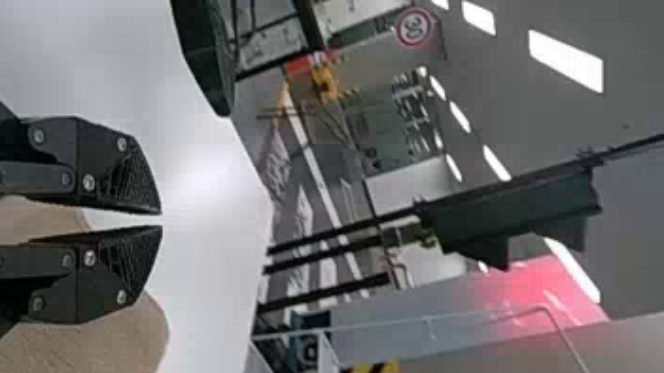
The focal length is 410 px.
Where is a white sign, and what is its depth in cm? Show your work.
Position in the image: (417, 25)
Edge pixels: (402, 15), (427, 39)
Span in pixels = sqrt((427 - 402)^2 + (39 - 15)^2) = 35 px
Actual span: about 56.1 cm
Depth = focal length * actual span / span in pixels = 410 * 56.1 / 35 = 657.2 cm
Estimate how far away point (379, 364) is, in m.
2.267
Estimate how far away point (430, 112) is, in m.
8.487
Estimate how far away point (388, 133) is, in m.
8.598
